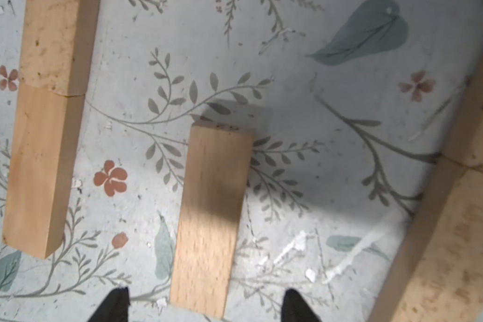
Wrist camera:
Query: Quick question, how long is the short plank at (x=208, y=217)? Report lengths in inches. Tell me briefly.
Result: Lengthwise, the short plank at (x=208, y=217) comes in at around 3.0 in.
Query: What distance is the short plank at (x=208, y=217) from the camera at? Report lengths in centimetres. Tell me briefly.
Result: The camera is separated from the short plank at (x=208, y=217) by 12.6 cm.
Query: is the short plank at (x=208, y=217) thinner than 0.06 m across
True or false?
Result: true
